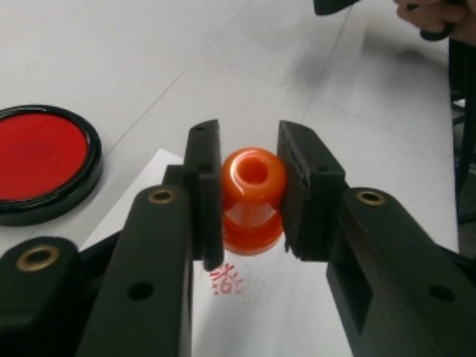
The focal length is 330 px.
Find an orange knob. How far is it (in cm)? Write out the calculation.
Position in the image: (253, 170)
Edges: (253, 147), (253, 254)
Apparent span = 254 − 147 = 107 px
Actual span ≈ 3.2 cm
Depth = focal length × actual span ÷ apparent span = 330 × 3.2 ÷ 107 = 9.9 cm
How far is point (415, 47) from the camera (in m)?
0.326
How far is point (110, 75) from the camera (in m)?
0.220
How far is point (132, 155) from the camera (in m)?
0.181
